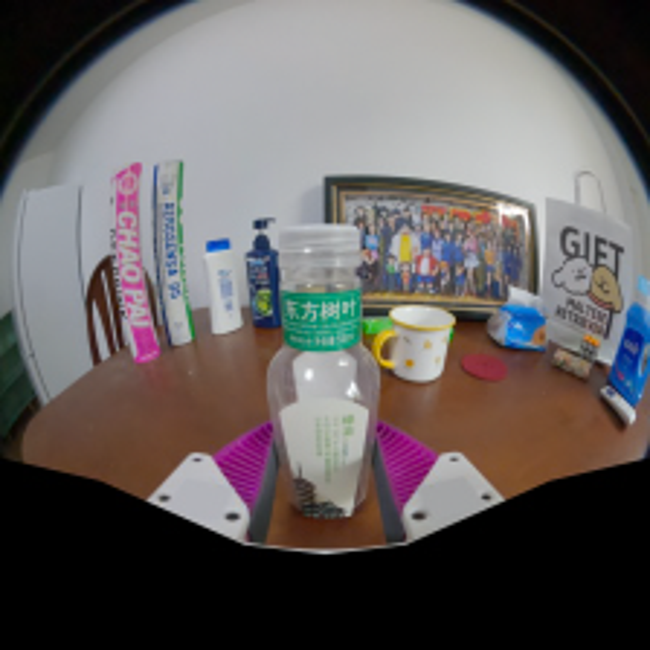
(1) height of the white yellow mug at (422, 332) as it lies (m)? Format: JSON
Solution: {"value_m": 0.09}
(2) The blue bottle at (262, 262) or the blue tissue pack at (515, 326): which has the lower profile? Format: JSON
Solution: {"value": "blue tissue pack"}
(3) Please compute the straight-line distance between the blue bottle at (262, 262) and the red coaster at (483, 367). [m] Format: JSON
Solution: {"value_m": 0.46}
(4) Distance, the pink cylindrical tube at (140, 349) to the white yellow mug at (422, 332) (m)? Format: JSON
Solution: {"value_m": 0.48}
